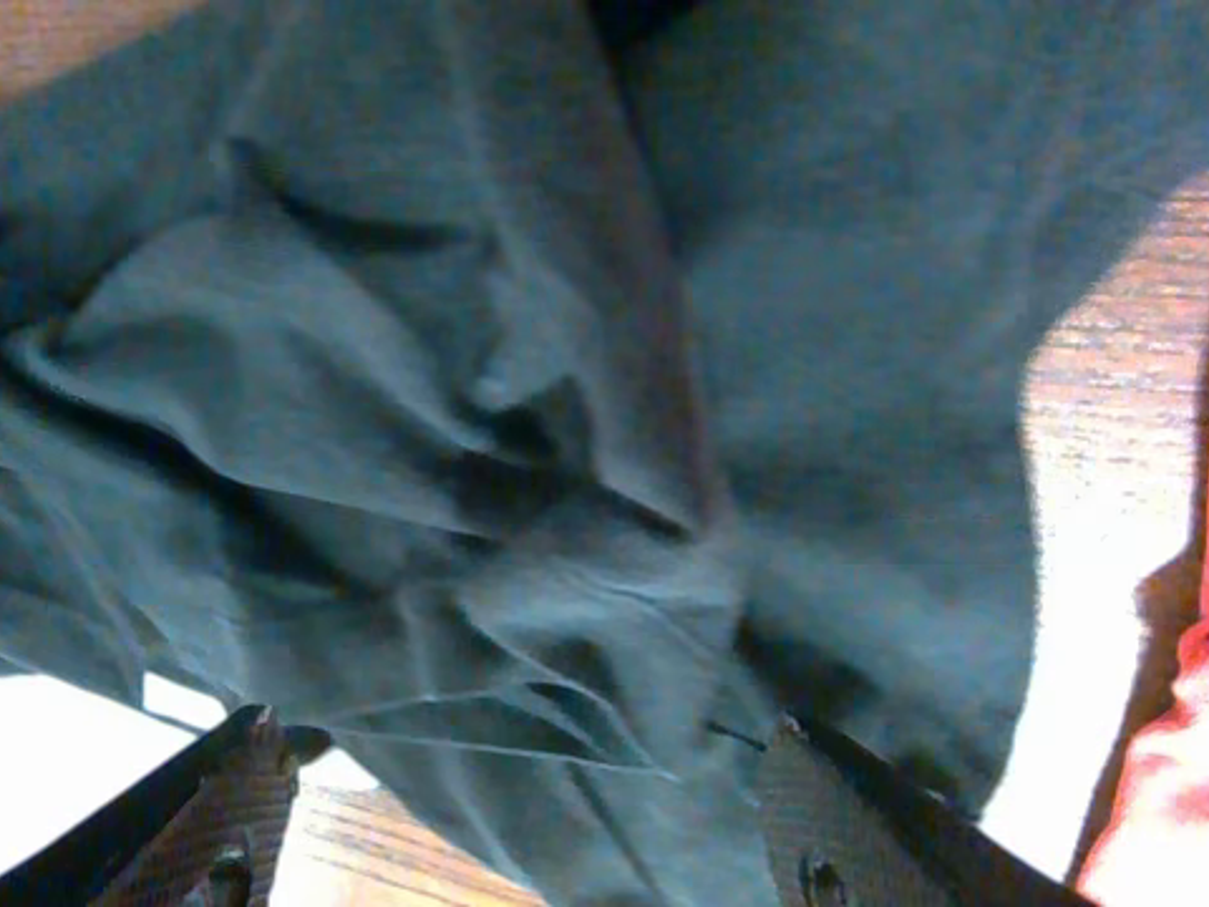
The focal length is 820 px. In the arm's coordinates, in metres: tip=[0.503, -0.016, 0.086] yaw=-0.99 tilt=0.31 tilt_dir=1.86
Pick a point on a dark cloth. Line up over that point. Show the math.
Dark cloth: pixel (394, 376)
Going straight down, the gripper lands at: (634, 508)
Gap right in the image ≈ -0.051 m
Gap up in the image ≈ 0.022 m
Image right, in the arm's axes = (cos(yaw), sin(yaw)) = (cos(-0.99), sin(-0.99)) = (0.549, -0.836)
Image up, in the arm's axes = (-sin(yaw), cos(yaw)) = (0.836, 0.549)
Move = gap right * image right + gap up * image up = -0.051 * (0.549, -0.836) + 0.022 * (0.836, 0.549) = (-0.010, 0.055) m
Target = tip + move = (0.503, -0.016) + (-0.010, 0.055) = (0.493, 0.039) m
Distance to move = sqrt((-0.010)^2 + 0.055^2) = 0.056 m
Already lined up (within 0.02 m)? 0.056 >= 0.02, so no
